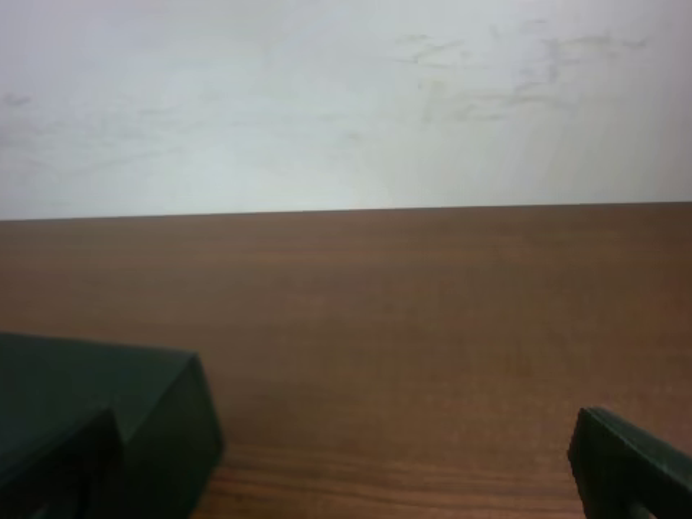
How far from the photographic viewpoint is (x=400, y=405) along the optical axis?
0.328 metres

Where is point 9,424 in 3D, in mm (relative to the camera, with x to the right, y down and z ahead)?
(-168, 82, 231)

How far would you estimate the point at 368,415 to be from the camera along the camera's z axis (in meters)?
0.323

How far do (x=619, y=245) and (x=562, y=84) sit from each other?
19.6 centimetres

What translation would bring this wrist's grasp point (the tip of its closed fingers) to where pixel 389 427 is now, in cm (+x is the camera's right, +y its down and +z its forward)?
(3.0, 7.8, 21.8)

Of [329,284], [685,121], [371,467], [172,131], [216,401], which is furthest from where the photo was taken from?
[172,131]

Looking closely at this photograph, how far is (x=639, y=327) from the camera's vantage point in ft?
1.241

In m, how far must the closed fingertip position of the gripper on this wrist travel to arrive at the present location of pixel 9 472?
0.056

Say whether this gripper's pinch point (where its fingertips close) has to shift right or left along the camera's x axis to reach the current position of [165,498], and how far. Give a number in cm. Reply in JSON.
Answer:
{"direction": "left", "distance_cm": 9.4}

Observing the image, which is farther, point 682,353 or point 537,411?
point 682,353

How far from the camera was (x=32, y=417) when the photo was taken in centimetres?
23.4

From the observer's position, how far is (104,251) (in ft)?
1.942

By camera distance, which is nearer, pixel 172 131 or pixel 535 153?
pixel 535 153

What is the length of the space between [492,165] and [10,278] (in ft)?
1.973

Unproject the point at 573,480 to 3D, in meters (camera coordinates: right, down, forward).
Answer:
(0.131, 0.127, 0.268)

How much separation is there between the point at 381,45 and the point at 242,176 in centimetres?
24.9

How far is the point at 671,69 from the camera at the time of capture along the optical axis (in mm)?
513

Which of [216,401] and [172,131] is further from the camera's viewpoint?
[172,131]

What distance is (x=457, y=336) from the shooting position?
38.7 centimetres

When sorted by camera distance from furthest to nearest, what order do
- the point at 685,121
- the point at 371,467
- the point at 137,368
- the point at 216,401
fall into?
the point at 685,121
the point at 216,401
the point at 371,467
the point at 137,368

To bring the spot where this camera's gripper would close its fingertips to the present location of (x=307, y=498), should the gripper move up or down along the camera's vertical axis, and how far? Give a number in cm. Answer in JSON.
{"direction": "down", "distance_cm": 10.5}

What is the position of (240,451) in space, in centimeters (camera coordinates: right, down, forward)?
(-6.9, 12.6, 30.6)

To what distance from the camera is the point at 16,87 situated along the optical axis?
62.0 centimetres

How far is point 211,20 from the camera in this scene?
0.550m

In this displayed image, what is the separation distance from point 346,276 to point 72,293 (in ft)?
0.981

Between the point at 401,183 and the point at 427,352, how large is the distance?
302mm

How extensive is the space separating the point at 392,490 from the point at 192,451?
0.119 meters
